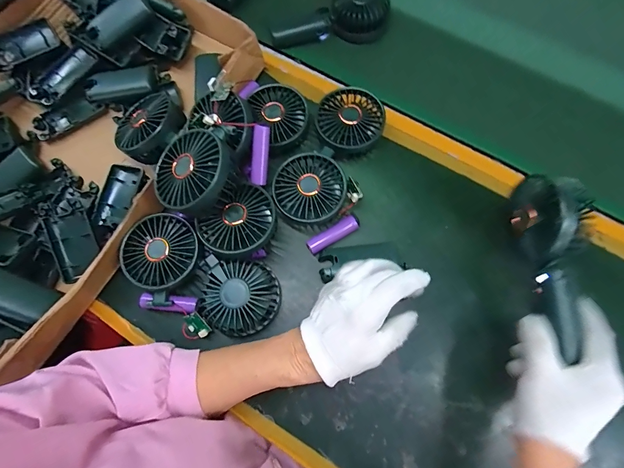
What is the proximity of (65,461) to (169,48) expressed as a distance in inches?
18.63

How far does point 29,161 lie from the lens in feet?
1.382

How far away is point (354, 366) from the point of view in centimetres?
29.7

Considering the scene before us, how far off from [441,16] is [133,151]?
2.135ft

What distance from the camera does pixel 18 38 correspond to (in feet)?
1.439

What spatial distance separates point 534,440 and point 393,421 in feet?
0.445

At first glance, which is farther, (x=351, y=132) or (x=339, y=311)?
(x=351, y=132)

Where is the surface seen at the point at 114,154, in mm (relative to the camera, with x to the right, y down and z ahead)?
(-292, -117, 494)

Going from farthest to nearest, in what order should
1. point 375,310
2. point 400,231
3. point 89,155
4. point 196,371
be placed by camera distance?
point 89,155, point 400,231, point 196,371, point 375,310

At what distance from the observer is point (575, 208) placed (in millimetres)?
299

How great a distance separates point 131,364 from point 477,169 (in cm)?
45.7

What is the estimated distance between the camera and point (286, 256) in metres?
0.417

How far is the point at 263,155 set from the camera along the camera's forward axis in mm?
382

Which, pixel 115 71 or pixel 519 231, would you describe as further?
pixel 115 71

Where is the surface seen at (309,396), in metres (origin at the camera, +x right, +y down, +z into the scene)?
(-0.003, 0.183, 0.377)

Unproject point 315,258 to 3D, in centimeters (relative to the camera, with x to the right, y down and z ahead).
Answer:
(0.4, 3.0, 41.4)

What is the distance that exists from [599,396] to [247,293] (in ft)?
1.046

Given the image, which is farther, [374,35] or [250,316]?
[374,35]

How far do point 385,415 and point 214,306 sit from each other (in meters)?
0.220

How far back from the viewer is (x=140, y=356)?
33.1 cm

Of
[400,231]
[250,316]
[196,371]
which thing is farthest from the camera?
[400,231]

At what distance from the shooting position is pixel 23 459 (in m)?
0.213

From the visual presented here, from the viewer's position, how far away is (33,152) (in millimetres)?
456
